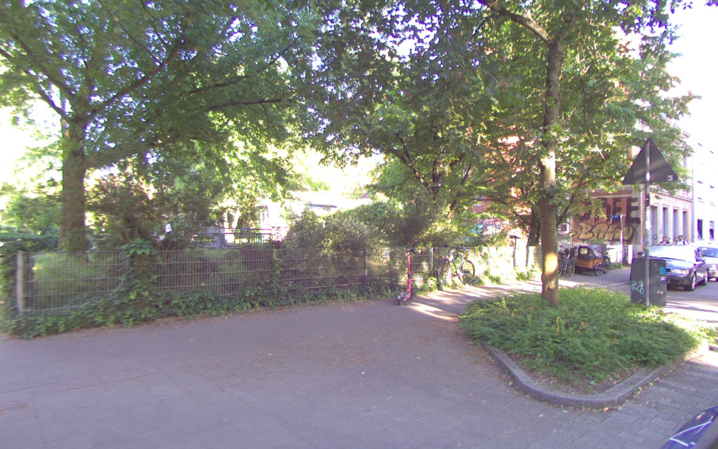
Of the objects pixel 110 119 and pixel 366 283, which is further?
pixel 110 119

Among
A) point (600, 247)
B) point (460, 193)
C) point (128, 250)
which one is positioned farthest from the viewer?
point (600, 247)

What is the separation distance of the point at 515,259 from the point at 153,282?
14.5 m

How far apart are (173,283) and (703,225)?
127ft

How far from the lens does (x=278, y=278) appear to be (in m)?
8.51

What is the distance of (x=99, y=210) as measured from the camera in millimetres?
6901

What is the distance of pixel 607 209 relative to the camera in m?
24.7

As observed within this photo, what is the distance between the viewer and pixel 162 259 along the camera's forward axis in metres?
7.27

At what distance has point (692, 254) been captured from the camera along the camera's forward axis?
587 inches

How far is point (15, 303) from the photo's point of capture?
20.3 ft

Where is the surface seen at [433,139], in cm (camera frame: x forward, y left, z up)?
(1486, -257, 285)

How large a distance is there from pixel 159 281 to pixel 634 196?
24.7 meters

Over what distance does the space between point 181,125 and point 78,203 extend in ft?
13.4

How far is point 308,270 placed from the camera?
9.34m

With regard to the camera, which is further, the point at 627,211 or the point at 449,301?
the point at 627,211

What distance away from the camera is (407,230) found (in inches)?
544

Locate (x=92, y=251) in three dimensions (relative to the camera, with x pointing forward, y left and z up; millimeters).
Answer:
(7721, 4965, -481)

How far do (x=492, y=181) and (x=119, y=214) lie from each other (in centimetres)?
1369

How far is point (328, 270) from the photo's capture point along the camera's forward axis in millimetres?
9496

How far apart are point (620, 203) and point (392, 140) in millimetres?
15256

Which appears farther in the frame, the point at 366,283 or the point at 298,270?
the point at 366,283

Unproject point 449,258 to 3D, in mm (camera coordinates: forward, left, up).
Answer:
(11979, -2533, -930)

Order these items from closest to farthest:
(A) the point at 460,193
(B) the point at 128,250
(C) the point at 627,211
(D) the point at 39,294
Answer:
(B) the point at 128,250 → (D) the point at 39,294 → (A) the point at 460,193 → (C) the point at 627,211
